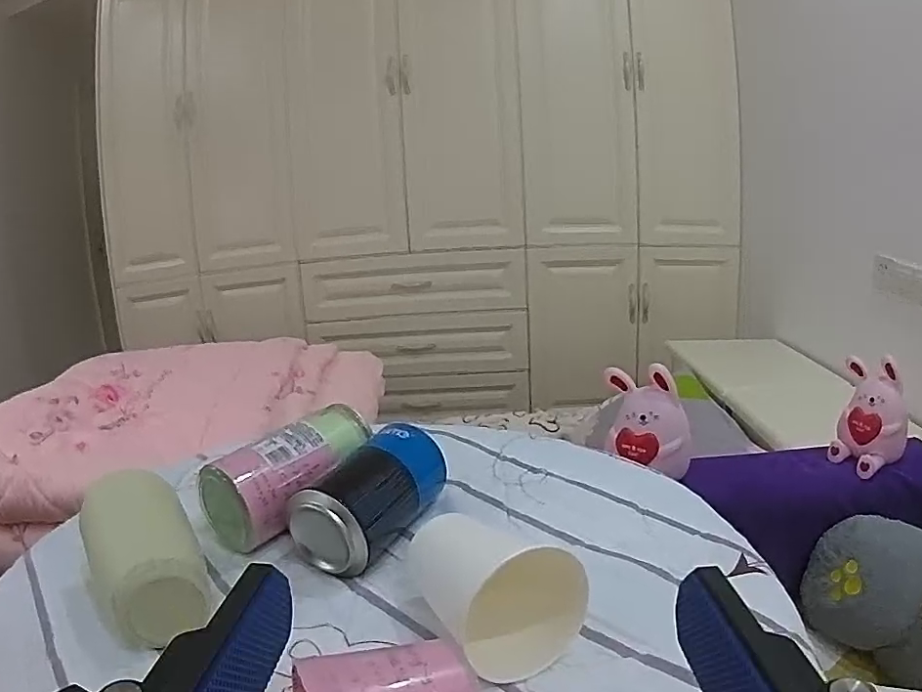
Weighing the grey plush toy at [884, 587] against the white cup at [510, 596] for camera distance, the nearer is the white cup.
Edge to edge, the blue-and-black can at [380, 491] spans 59 millimetres.
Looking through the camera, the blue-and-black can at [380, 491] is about 377 millimetres away.
